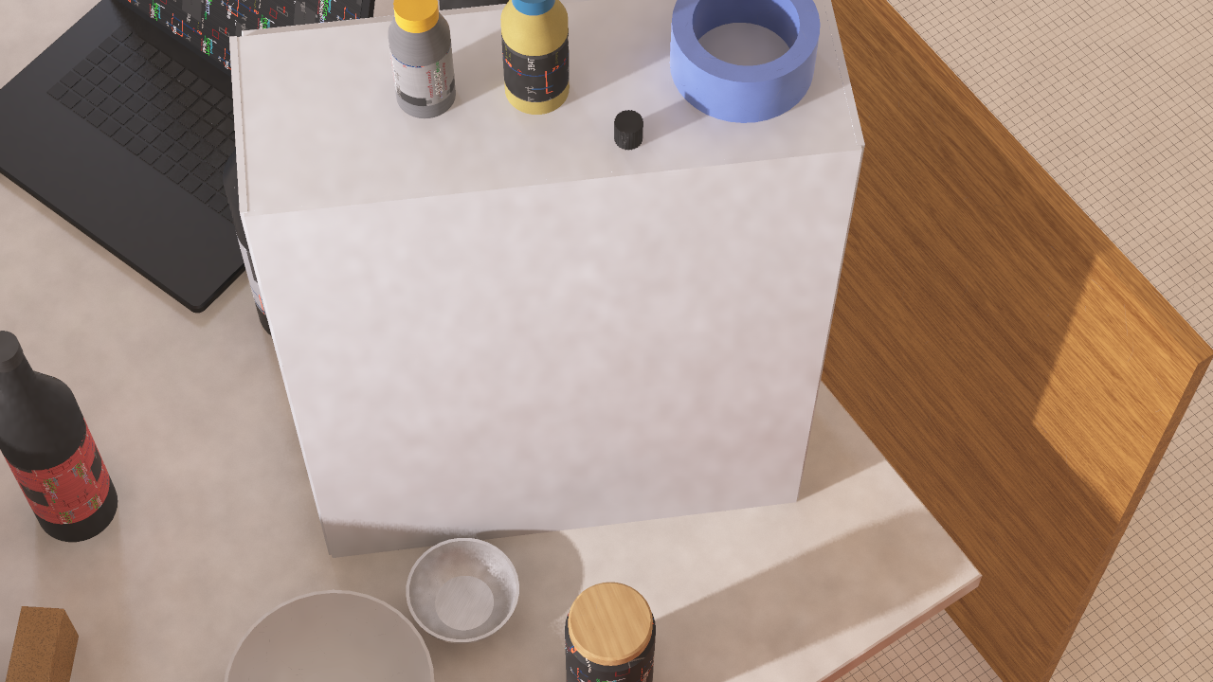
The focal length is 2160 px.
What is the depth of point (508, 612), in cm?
194.6
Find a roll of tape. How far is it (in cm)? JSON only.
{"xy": [743, 82], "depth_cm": 149.7}
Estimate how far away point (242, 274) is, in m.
2.151
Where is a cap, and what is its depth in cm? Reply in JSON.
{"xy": [628, 130], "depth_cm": 151.0}
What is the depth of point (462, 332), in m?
1.672
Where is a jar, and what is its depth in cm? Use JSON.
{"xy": [609, 636], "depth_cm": 179.9}
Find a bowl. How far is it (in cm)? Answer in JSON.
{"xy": [462, 590], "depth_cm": 197.8}
